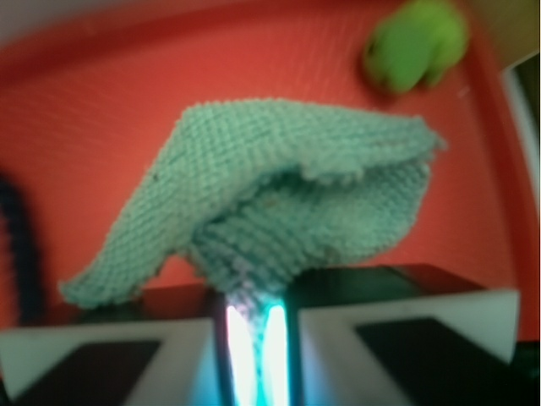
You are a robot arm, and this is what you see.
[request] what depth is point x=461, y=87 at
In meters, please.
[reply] 0.170 meters
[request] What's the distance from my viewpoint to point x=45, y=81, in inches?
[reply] 5.7 inches
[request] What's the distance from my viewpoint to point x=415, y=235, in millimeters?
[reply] 163 millimeters
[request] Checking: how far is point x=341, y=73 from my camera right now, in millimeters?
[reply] 161 millimeters
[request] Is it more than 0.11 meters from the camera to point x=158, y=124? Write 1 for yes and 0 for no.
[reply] 1
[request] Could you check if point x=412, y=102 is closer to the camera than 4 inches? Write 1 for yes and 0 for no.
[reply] 0
